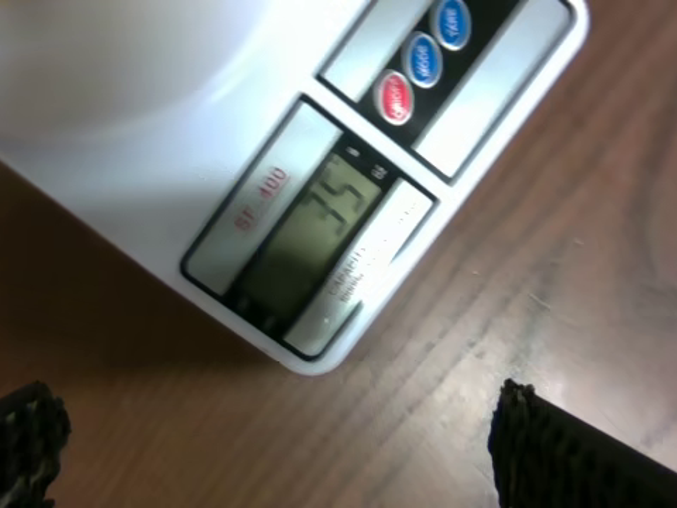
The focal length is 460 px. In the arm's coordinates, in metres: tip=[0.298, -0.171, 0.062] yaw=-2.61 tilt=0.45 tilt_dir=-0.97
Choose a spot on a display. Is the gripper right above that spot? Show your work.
Display: at (281, 280)
Spot straight below the gripper: (285, 358)
Gap right in the image ≈ -0.002 m
Gap up in the image ≈ 0.026 m
Image right, in the arm's axes = (cos(yaw), sin(yaw)) = (cos(-2.61), sin(-2.61)) = (-0.862, -0.507)
Image up, in the arm's axes = (-sin(yaw), cos(yaw)) = (0.507, -0.862)
Move = gap right × image right + gap up × image up = -0.002 × (-0.862, -0.507) + 0.026 × (0.507, -0.862) = (0.015, -0.021) m
Target = tip + move = (0.298, -0.171) + (0.015, -0.021) = (0.313, -0.192) m
Distance to move = √(0.015² + (-0.021)²) = 0.026 m
Lined up (within 0.02 m)? 0.026 ≥ 0.02, so no
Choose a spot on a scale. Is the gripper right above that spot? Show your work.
Scale: at (268, 136)
Spot straight below the gripper: (285, 358)
Gap right in the image ≈ -0.006 m
Gap up in the image ≈ 0.071 m
Image right, in the arm's axes = (cos(yaw), sin(yaw)) = (cos(-2.61), sin(-2.61)) = (-0.862, -0.507)
Image up, in the arm's axes = (-sin(yaw), cos(yaw)) = (0.507, -0.862)
Move = gap right × image right + gap up × image up = -0.006 × (-0.862, -0.507) + 0.071 × (0.507, -0.862) = (0.041, -0.058) m
Target = tip + move = (0.298, -0.171) + (0.041, -0.058) = (0.339, -0.229) m
Distance to move = √(0.041² + (-0.058)²) = 0.071 m
Lined up (within 0.02 m)? 0.071 ≥ 0.02, so no
